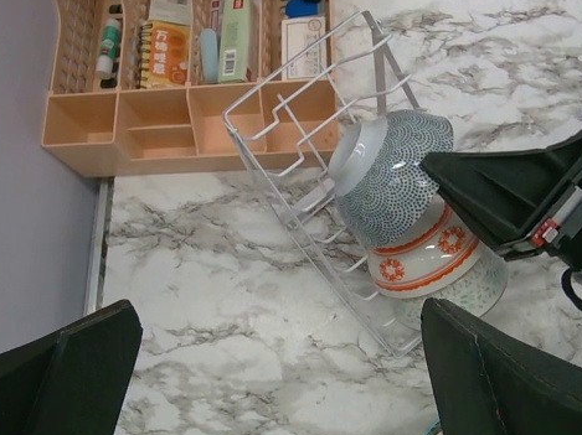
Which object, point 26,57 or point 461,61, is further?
point 461,61

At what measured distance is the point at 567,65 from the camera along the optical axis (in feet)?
1.98

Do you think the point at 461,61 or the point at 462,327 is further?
the point at 461,61

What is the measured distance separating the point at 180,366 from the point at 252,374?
3.24 inches

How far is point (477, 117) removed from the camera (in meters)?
0.59

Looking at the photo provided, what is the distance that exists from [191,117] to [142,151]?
8.8 cm

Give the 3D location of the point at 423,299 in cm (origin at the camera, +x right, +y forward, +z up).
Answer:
(11.3, 40.8, -7.0)

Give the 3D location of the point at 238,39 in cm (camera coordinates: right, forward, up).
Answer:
(-6.0, 57.3, 20.4)

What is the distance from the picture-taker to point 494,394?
89 millimetres

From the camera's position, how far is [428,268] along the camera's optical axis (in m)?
0.39

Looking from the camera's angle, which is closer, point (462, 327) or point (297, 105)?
point (462, 327)

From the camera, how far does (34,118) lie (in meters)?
0.54

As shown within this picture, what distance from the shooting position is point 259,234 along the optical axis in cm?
57.6

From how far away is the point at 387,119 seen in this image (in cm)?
38.2

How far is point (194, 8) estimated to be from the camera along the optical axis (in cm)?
58.7

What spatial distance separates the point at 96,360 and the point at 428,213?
0.997 feet

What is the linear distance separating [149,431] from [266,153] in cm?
33.5

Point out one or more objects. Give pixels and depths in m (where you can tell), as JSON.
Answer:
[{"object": "pale bowl", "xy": [485, 290], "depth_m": 0.403}, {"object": "orange slotted organizer", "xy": [150, 107], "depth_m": 0.573}, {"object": "tilted wire dish rack", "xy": [299, 119]}]
